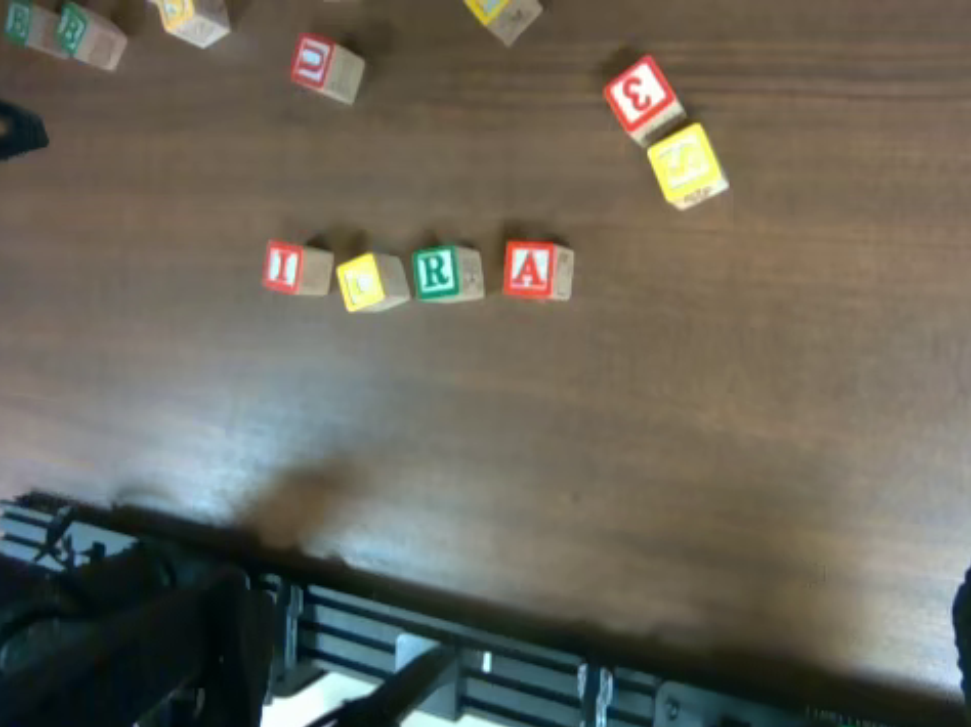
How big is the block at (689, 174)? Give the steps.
True size: about 3.7 cm
Opposite edges: (672, 136), (702, 202)
Size in the image = sqrt((702 - 672)^2 + (202 - 136)^2) = 72 px
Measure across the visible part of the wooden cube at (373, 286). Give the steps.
True size: about 3.6 cm
Opposite edges: (366, 254), (379, 309)
Size in the image = sqrt((379 - 366)^2 + (309 - 254)^2) = 57 px
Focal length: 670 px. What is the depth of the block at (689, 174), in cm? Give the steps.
Distance from the camera = focal length * true size / size in the image = 670 * 3.7 / 72 = 34.4 cm
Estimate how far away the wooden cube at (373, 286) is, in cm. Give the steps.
Distance from the camera = focal length * true size / size in the image = 670 * 3.6 / 57 = 42.3 cm
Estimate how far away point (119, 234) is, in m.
0.533
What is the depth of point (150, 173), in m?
0.517
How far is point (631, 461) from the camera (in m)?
0.395
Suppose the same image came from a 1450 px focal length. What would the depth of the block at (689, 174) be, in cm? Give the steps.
Distance from the camera = focal length * true size / size in the image = 1450 * 3.7 / 72 = 74.5 cm
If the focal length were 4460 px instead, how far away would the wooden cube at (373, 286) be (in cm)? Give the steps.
Distance from the camera = focal length * true size / size in the image = 4460 * 3.6 / 57 = 281.7 cm
